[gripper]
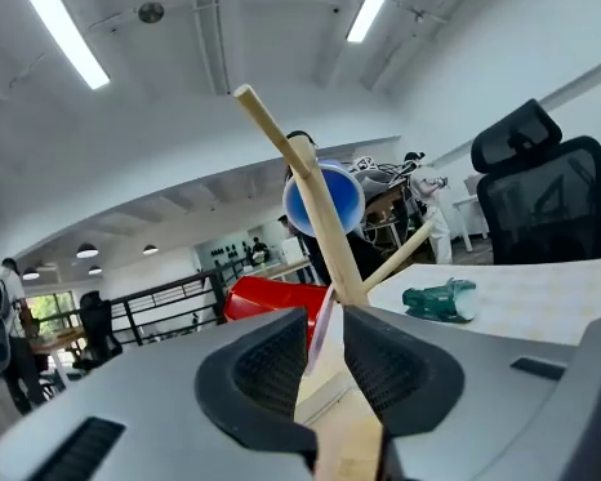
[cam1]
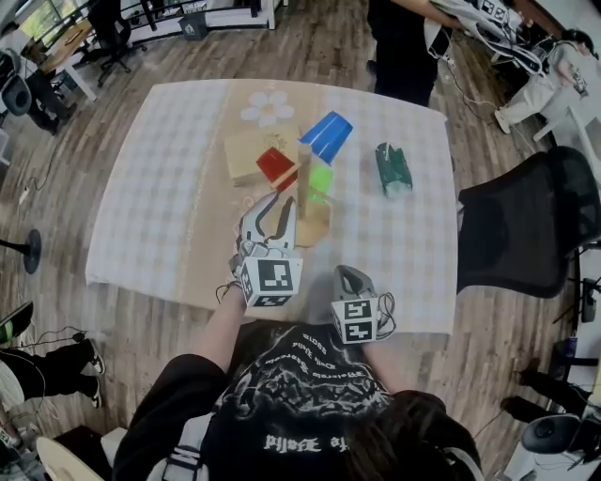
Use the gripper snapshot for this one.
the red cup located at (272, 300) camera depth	0.15 meters
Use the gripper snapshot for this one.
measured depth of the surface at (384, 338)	0.07 meters
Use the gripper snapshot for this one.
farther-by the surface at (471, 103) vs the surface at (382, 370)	1.71 meters
